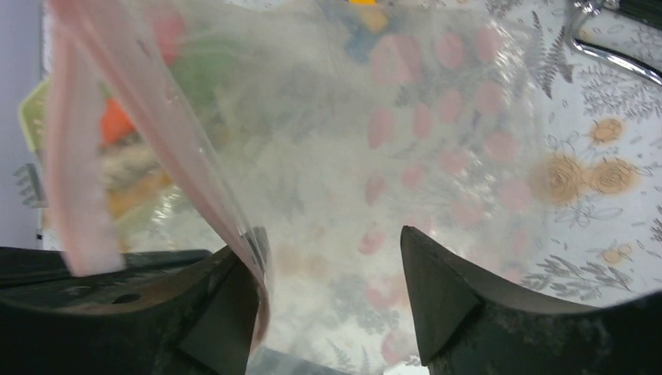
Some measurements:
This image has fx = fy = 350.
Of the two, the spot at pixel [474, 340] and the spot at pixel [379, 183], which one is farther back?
the spot at pixel [379, 183]
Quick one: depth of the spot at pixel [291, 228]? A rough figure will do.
16 in
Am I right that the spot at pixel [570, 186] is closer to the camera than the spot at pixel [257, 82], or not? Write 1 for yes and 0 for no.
1
